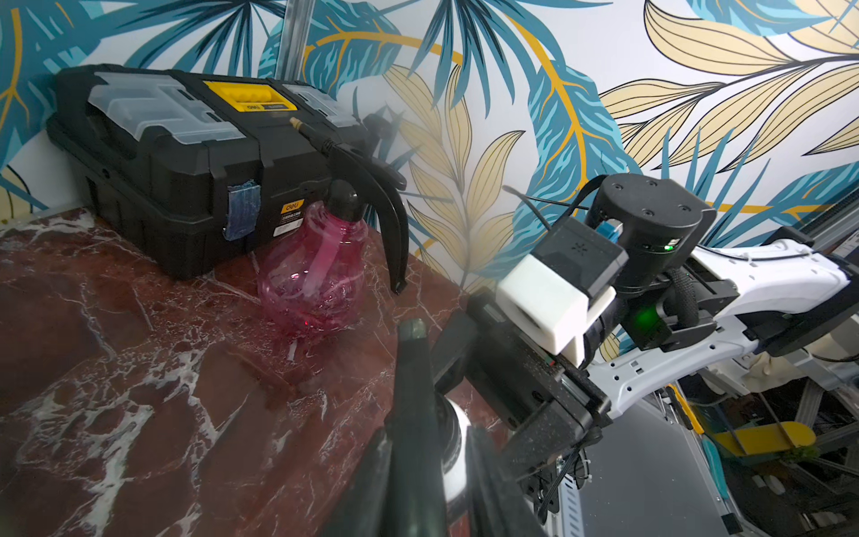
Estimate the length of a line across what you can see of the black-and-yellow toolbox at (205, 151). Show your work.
True size ≈ 27.6 cm
Opposite edges: (194, 276), (212, 75)
Apparent size = √((212 − 194)² + (276 − 75)²) = 202 px
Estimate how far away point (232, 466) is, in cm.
31.1
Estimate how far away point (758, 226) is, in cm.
56.8
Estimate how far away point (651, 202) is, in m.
0.187
